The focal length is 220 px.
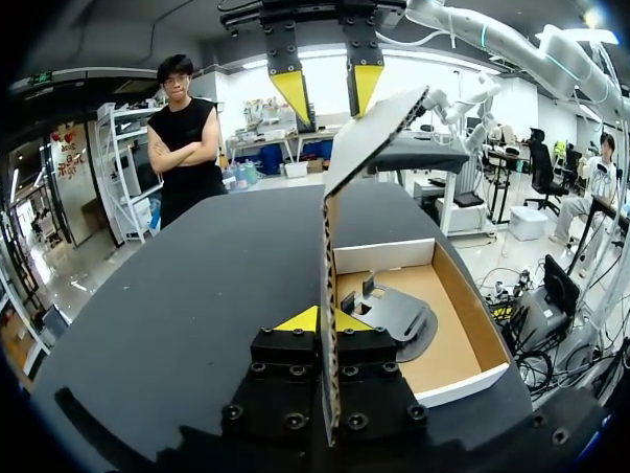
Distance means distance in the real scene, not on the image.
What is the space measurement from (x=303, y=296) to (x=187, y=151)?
1082 millimetres

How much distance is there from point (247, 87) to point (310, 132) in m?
1.916

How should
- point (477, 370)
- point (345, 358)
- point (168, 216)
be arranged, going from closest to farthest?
point (345, 358) → point (477, 370) → point (168, 216)

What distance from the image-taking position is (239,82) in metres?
3.869

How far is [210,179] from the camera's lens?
3.622ft

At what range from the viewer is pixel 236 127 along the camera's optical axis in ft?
14.390

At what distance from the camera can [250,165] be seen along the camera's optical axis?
3664 mm

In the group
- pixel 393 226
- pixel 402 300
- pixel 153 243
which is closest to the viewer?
pixel 402 300

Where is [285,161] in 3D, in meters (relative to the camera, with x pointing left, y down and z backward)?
(0.611, -1.531, -4.333)

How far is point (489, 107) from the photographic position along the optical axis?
38.90 inches

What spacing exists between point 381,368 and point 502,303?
4.608ft

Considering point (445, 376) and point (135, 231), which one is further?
point (135, 231)

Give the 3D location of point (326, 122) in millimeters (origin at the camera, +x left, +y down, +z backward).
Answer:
(-222, -2356, -4163)

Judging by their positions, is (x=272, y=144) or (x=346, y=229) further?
(x=272, y=144)

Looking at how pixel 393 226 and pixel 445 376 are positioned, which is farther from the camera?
pixel 393 226

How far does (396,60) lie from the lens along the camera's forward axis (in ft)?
10.813

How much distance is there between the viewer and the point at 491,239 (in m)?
1.534

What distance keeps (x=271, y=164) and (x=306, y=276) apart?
4.334 meters

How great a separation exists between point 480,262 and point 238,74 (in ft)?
17.826

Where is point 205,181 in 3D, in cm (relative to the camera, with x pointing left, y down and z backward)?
(60.7, -29.6, -108.4)

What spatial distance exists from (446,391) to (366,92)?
7.33 inches

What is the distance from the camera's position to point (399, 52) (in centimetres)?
314.1

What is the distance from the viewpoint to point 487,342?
136mm
